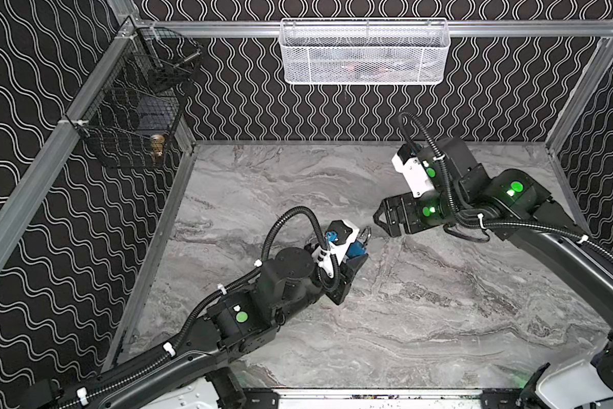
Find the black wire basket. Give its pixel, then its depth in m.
(127, 120), 0.942 m
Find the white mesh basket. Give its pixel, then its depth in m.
(419, 59), 0.883 m
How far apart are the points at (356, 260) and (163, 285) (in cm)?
54.6
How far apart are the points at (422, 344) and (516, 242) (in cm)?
46.6
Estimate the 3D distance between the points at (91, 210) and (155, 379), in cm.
49.5
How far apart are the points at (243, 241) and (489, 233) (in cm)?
69.6
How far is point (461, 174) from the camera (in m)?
0.52
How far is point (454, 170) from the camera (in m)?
0.51
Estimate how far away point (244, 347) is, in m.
0.52
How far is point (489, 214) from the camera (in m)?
0.47
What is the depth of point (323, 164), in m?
1.18
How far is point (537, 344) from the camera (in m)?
0.85
